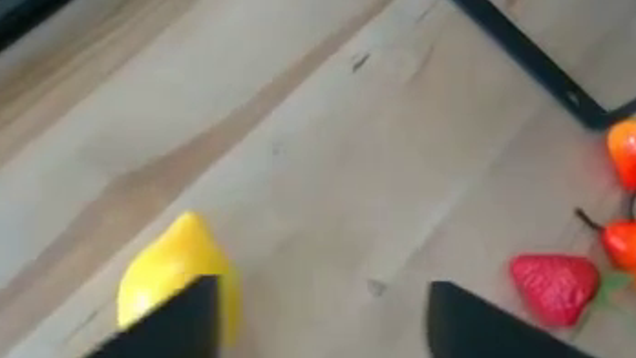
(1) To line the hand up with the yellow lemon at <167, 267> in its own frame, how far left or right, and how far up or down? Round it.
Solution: The gripper should go 5 cm to the left and 3 cm down.
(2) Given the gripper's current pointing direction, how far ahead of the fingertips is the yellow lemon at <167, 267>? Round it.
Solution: Still 9 cm.
